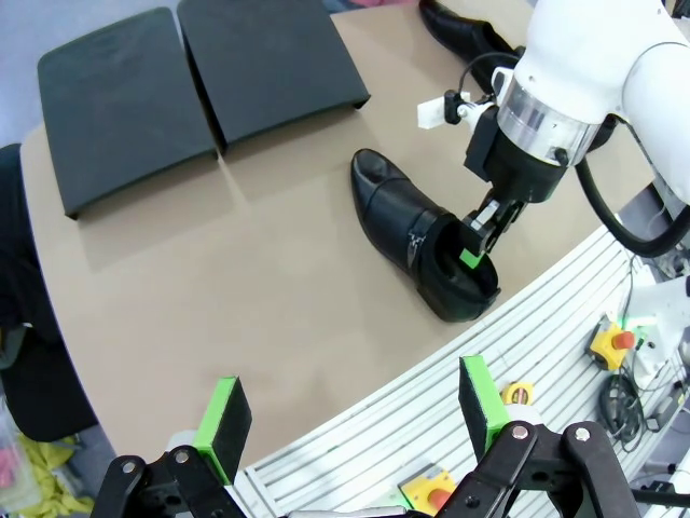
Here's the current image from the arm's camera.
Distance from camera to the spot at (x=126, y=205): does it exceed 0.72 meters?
no

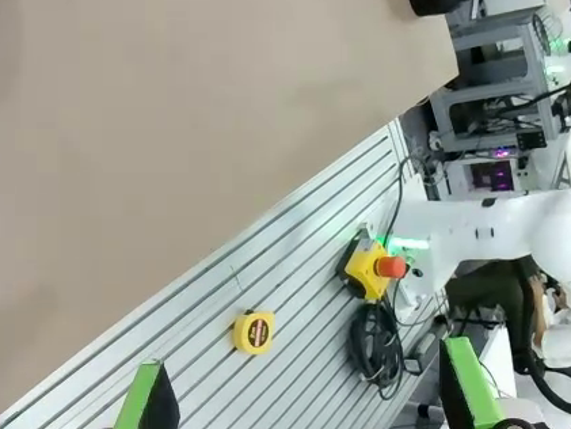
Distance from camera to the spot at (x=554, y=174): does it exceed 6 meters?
no

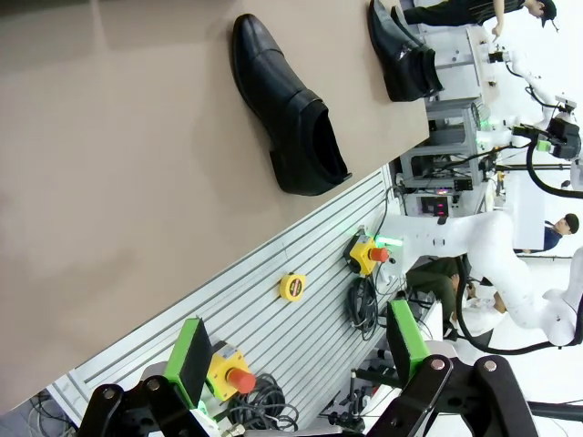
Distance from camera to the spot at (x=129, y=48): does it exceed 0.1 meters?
yes

